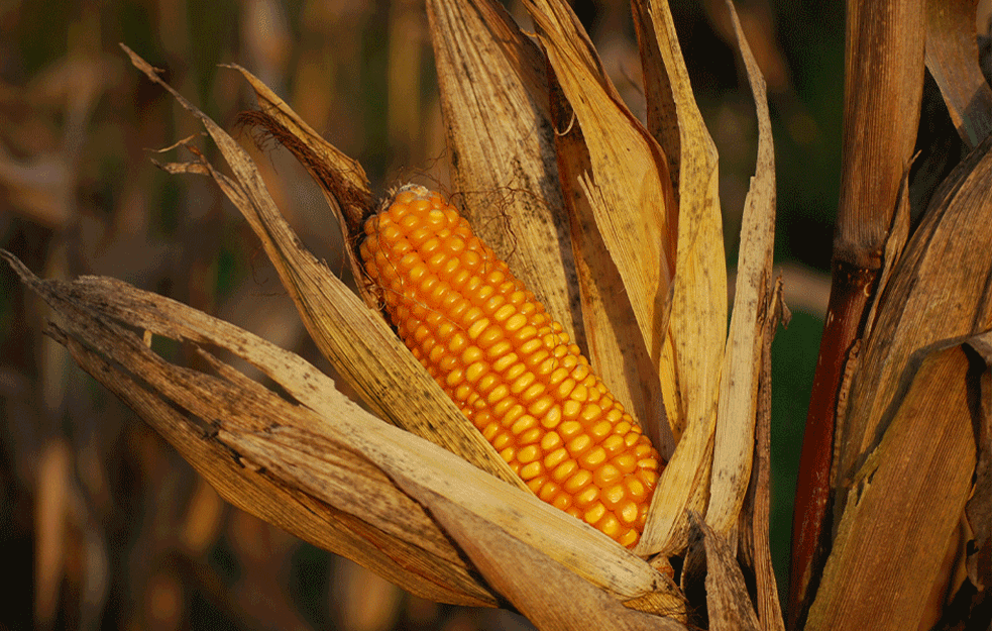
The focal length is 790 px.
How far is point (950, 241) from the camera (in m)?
0.25
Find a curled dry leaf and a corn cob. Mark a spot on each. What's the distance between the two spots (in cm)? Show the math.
Curled dry leaf: at (322, 455), depth ≈ 25.4 cm
Corn cob: at (508, 364), depth ≈ 27.8 cm
Gap across the image ≈ 6.6 cm
Depth gap = 27.8 − 25.4 = 2.4 cm
Straight-line distance = √(gap across the image² + depth gap²) = √(6.6² + 2.4²) = 7.0 cm
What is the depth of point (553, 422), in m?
0.27
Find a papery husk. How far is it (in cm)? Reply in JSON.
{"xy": [342, 310], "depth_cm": 28.2}
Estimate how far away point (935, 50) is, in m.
0.28
